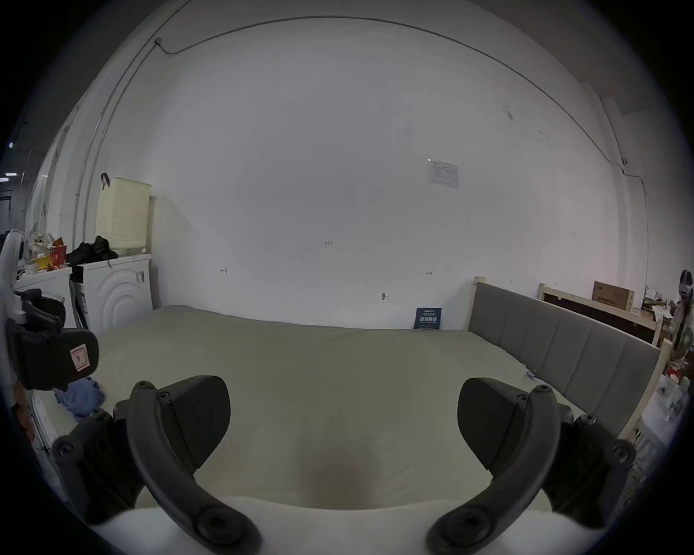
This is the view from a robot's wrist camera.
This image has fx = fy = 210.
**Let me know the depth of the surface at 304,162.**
Its depth is about 41.4 in.

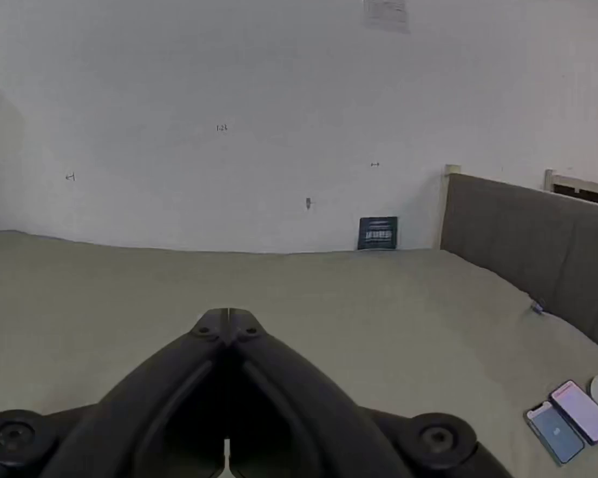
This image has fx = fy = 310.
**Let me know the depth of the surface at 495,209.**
Its depth is about 36.4 in.

